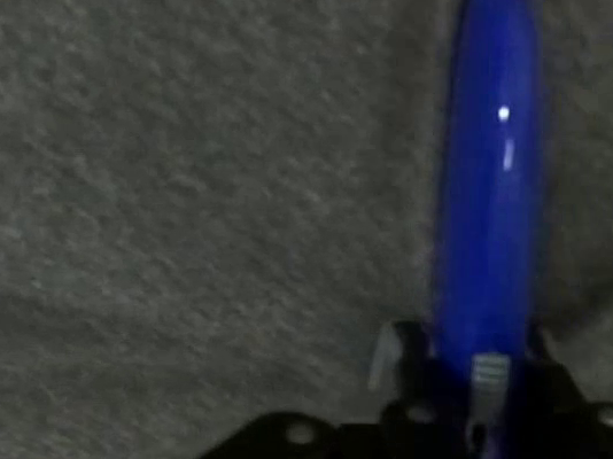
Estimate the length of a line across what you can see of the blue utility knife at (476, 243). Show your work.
Actual span ≈ 1.6 cm
Edge pixels: (438, 242), (535, 245)
Apparent span = √((535 - 438)² + (245 - 242)²) = 97 px
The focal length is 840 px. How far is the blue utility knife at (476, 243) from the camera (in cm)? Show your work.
Distance from the camera = focal length · actual span / apparent span = 840 · 1.6 / 97 = 13.9 cm
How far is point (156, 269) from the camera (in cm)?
17.0
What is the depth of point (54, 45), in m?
0.15
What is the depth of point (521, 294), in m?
0.14
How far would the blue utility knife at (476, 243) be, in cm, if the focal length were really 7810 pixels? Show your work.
Distance from the camera = focal length · actual span / apparent span = 7810 · 1.6 / 97 = 128.8 cm
